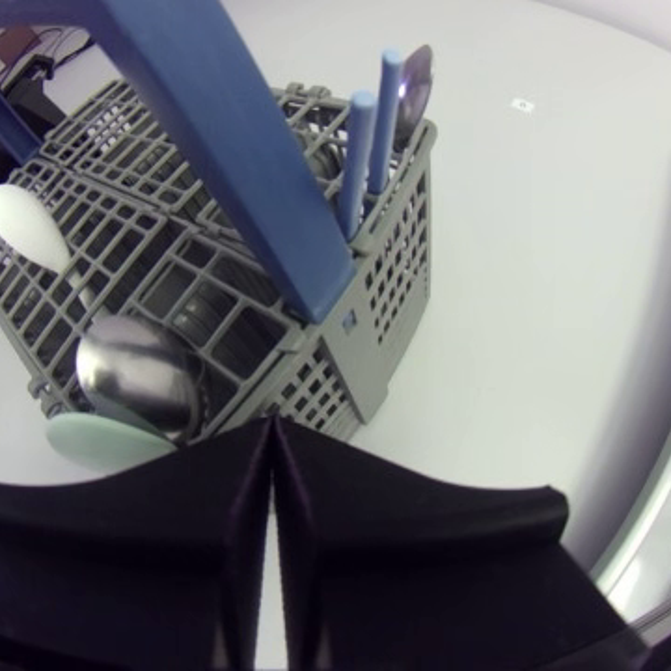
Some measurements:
which one closer to camera, the cutlery basket or the utensil seen at (135, 364)?
Should be the utensil.
Exceeds 4.6 centimeters in width: the utensil seen at (135, 364)?
no
Using depth, how far is the cutlery basket seen at (168, 269) from the utensil seen at (135, 364)?
Around 4 centimeters.
